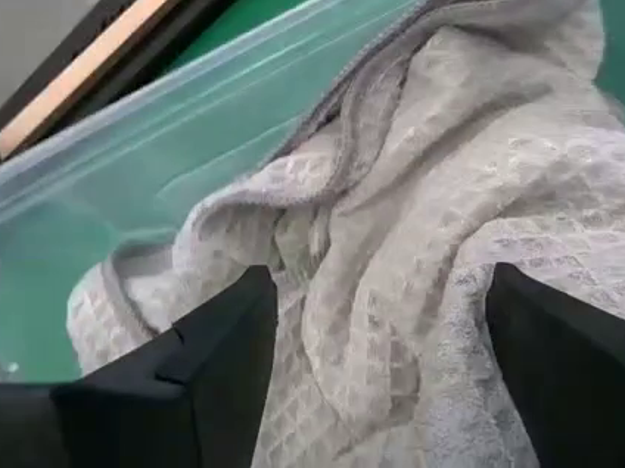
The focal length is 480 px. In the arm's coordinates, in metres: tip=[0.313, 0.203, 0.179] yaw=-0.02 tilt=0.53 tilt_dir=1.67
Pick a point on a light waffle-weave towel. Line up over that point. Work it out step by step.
Light waffle-weave towel: pixel (479, 233)
Going straight down, the gripper lands at: (378, 290)
Offset right in the picture: about 0.025 m
Offset up in the picture: about 0.013 m
Picture right, in the arm's axes = (cos(yaw), sin(yaw)) = (cos(-0.02), sin(-0.02)) = (1.000, -0.020)
Picture up, in the arm's axes = (-sin(yaw), cos(yaw)) = (0.020, 1.000)
Move = offset right * picture right + offset up * picture up = 0.025 * (1.000, -0.020) + 0.013 * (0.020, 1.000) = (0.025, 0.012) m
Target = tip + move = (0.313, 0.203) + (0.025, 0.012) = (0.338, 0.215) m
Distance to move = sqrt(0.025^2 + 0.012^2) = 0.028 m
Lined up already (within 0.02 m)? 0.028 >= 0.02, so no
